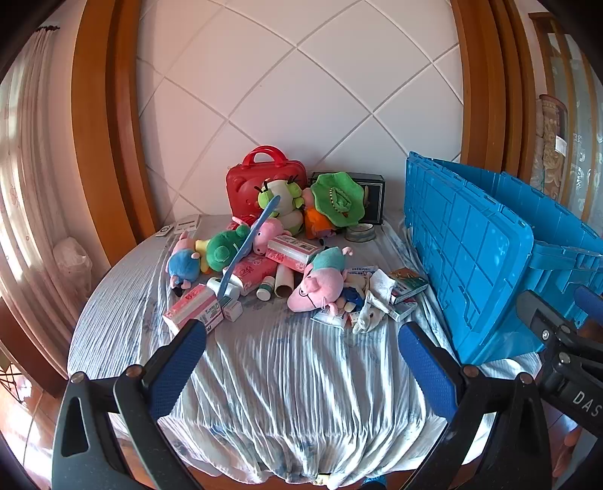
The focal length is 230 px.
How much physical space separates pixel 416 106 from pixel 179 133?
1.002 metres

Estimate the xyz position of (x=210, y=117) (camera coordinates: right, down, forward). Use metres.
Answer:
(-0.364, -0.559, 0.766)

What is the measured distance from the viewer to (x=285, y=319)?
0.468m

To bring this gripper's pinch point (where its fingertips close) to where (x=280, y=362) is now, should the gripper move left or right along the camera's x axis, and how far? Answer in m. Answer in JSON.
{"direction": "left", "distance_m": 0.035}

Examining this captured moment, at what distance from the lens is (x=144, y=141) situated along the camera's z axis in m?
0.790

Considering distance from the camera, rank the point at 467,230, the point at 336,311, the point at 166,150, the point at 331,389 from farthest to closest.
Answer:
the point at 166,150 → the point at 336,311 → the point at 331,389 → the point at 467,230

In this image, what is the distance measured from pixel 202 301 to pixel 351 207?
1.867ft

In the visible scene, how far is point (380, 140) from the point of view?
818mm

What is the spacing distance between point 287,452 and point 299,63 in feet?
3.665

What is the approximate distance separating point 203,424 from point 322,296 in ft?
1.044

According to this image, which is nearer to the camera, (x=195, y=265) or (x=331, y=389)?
(x=331, y=389)

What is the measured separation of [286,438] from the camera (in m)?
0.268

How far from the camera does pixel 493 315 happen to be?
22.6 cm

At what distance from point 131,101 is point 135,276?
2.414ft

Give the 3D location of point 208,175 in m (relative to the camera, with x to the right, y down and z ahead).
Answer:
(-0.395, -0.344, 0.899)

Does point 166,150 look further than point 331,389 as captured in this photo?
Yes

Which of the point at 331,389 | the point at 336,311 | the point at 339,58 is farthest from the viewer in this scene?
the point at 339,58

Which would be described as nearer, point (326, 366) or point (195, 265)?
point (326, 366)

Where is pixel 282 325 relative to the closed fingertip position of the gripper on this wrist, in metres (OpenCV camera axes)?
(-0.036, 0.108, 0.324)

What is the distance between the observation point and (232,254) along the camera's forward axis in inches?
21.29

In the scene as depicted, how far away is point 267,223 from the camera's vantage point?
594 mm

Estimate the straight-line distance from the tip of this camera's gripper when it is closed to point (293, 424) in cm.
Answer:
27.0

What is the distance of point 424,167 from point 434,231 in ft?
0.531

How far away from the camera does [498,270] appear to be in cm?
21.0

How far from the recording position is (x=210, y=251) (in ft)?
1.782

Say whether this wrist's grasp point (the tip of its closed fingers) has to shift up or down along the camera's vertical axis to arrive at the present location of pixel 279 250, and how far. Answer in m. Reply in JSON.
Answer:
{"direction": "up", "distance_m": 0.046}

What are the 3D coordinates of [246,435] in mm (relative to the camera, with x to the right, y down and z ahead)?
(-83, 276, 270)
